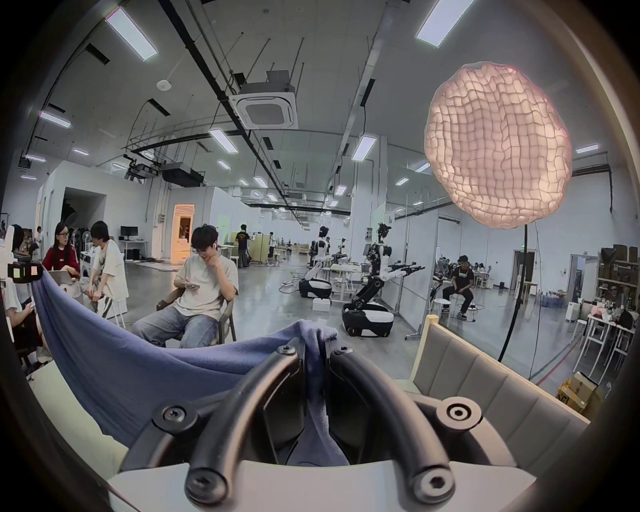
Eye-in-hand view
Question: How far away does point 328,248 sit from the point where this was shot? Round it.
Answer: 412 centimetres

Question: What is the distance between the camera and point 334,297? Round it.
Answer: 394 centimetres

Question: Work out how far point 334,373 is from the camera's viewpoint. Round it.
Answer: 8 centimetres

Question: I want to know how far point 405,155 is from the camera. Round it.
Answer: 572 centimetres

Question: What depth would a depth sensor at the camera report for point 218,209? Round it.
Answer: 645 centimetres

